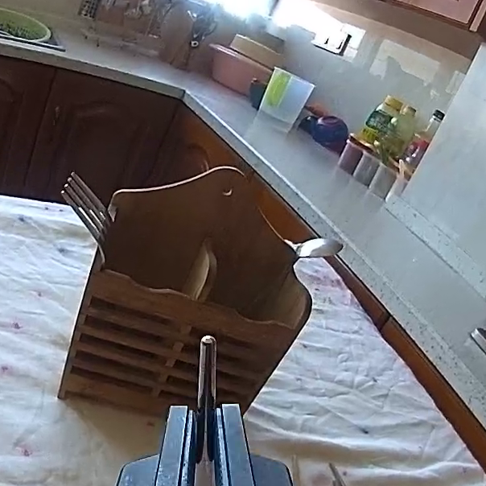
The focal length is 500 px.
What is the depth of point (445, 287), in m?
0.777
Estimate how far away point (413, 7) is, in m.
0.947
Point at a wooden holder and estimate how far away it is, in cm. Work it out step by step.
Location: (139, 329)
Endpoints: (92, 269), (305, 323)
Apparent size = sqrt((305 - 92)**2 + (323 - 269)**2) = 220 px
True size ~ 14.4 cm
Depth = focal length * true size / apparent size = 500 * 14.4 / 220 = 32.7 cm
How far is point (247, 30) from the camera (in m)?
1.787
